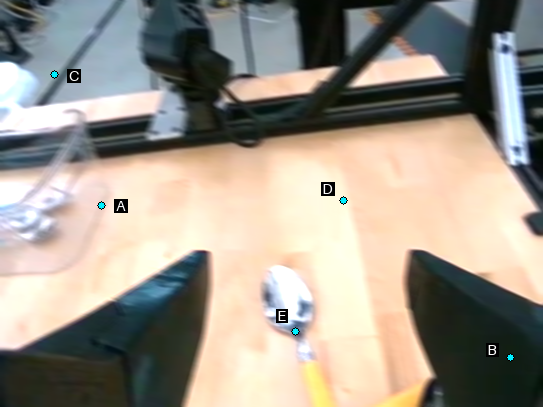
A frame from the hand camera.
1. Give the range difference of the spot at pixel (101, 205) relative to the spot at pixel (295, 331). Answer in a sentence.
That's about 15.9 cm.
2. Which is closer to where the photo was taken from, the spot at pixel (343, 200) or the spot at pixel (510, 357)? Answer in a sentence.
The spot at pixel (510, 357) is the nearer one.
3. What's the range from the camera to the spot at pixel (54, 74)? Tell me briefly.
Roughly 287.7 cm from the viewpoint.
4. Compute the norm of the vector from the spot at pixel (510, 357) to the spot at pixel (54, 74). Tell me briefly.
roughly 337.8 cm
